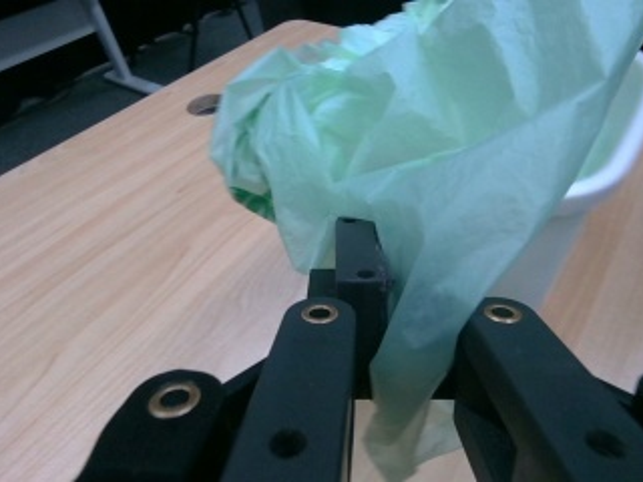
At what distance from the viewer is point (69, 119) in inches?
74.37

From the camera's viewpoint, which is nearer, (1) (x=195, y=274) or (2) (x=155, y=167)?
(1) (x=195, y=274)

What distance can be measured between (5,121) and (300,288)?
85.07 inches

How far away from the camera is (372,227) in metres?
0.108

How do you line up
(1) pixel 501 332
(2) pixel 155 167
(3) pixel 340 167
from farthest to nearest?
(2) pixel 155 167, (3) pixel 340 167, (1) pixel 501 332

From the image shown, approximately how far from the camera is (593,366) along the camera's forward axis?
0.244 meters

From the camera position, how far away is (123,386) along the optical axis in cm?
27.2

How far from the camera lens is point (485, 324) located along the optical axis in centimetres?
7.2

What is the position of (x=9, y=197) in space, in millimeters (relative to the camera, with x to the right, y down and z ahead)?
(-290, -40, 423)

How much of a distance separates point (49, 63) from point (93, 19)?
1.091 feet

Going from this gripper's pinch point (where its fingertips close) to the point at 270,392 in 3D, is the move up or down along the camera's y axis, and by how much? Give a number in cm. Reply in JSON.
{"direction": "down", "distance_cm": 1.8}

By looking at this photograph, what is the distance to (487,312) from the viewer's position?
0.249ft

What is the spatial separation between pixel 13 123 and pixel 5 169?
360mm

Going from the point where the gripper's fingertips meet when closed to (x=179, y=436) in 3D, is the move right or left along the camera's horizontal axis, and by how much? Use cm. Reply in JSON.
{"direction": "left", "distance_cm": 3.5}

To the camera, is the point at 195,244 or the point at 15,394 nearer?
the point at 15,394

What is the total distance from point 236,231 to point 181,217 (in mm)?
54

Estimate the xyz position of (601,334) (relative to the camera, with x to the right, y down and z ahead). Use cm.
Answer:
(17.3, 5.8, 25.7)

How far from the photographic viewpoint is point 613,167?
0.448ft

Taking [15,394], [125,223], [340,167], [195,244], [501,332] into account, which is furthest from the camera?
[125,223]

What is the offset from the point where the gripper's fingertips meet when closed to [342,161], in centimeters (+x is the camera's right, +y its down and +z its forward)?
(-1.1, -2.4, 1.1)

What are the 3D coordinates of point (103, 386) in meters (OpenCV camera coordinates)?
(-0.132, 0.089, 0.273)

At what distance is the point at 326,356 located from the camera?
6.5 cm

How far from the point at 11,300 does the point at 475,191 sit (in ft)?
1.185

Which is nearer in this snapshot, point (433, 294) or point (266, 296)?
point (433, 294)

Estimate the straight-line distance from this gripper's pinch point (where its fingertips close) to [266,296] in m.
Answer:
0.207

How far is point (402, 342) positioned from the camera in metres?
0.082

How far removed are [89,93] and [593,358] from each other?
227.9 cm
